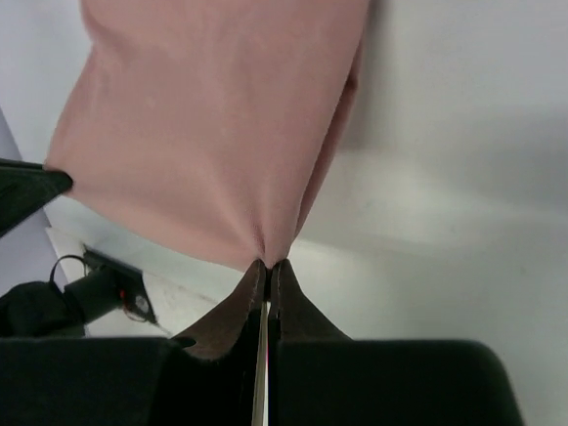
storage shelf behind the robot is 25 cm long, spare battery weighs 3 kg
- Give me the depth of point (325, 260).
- 24.2 cm
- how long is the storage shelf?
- The storage shelf is 25 cm long.
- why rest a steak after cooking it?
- so it keeps more of its juices
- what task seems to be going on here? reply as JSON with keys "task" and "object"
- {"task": "folding or spreading cloth", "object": "pink cloth"}
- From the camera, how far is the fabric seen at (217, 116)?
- 23.5 cm
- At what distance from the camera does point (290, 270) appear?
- 13.2 cm
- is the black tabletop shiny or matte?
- tabletop is white, not black
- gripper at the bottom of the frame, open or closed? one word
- Closed
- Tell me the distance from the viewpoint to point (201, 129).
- 24.7 cm
